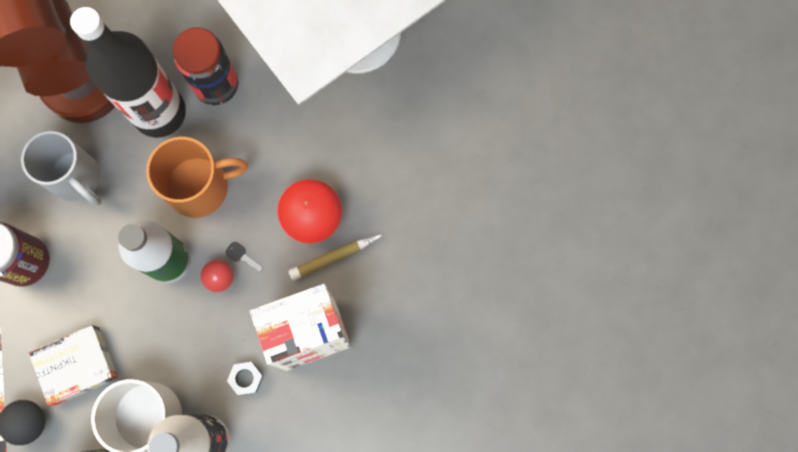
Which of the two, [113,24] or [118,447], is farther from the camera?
[113,24]

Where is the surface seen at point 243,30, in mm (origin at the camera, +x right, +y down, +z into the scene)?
(-191, -240, 1128)

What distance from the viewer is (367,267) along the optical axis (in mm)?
1225

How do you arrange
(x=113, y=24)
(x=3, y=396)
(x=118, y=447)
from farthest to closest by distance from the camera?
(x=113, y=24), (x=3, y=396), (x=118, y=447)

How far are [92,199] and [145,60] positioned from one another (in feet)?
0.687

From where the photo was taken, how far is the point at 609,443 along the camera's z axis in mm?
1179

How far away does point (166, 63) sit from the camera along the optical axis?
1.283m

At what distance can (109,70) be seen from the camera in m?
1.050

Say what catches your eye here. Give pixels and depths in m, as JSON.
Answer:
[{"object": "marker", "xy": [330, 257], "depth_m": 1.213}, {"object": "ball", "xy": [22, 422], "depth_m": 1.134}]

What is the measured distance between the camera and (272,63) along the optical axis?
1.120 m

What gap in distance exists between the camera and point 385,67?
1281 millimetres

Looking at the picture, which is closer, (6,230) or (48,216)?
(6,230)

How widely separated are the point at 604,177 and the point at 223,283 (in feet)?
1.735

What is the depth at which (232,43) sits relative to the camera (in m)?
1.289

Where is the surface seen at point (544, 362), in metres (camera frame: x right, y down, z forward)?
(0.190, 0.178, 1.200)

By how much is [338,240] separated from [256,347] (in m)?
0.177

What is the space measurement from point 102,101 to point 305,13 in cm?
31.7

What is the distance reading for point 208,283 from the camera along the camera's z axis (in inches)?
46.63
